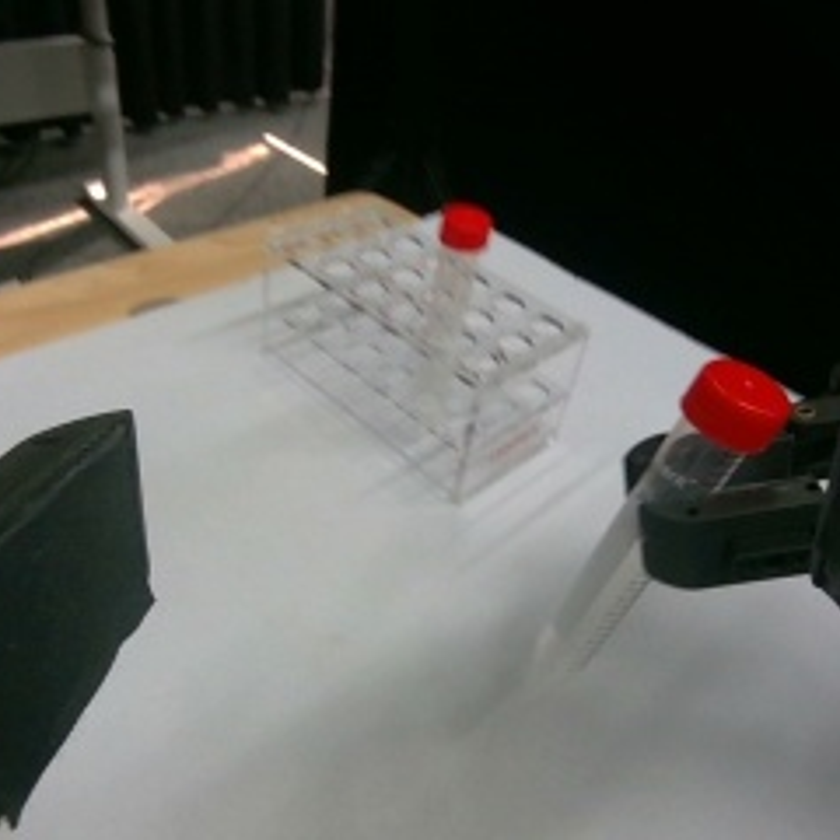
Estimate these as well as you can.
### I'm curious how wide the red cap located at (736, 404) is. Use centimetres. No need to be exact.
It's about 2 centimetres across.

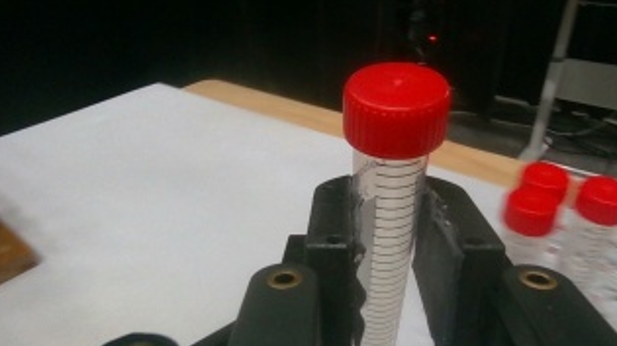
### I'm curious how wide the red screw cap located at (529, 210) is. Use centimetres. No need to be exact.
It's about 2 centimetres across.

